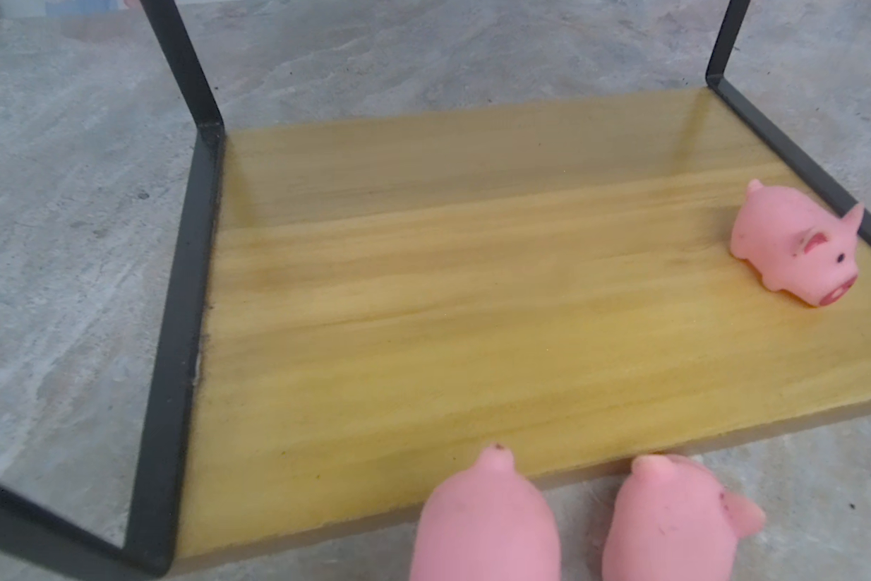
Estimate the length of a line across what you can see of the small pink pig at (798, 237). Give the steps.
Actual span ≈ 3.3 cm
Edge pixels: (786, 289), (808, 197)
Span in the image = √((808 − 786)² + (289 − 197)²) = 95 px
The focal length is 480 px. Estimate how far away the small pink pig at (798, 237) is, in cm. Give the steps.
Depth = focal length × actual span / span in the image = 480 × 3.3 / 95 = 16.7 cm
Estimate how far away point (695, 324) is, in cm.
17.7
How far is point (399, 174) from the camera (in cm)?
22.4
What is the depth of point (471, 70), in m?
0.311
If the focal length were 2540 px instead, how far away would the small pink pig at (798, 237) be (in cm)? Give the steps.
Depth = focal length × actual span / span in the image = 2540 × 3.3 / 95 = 88.2 cm
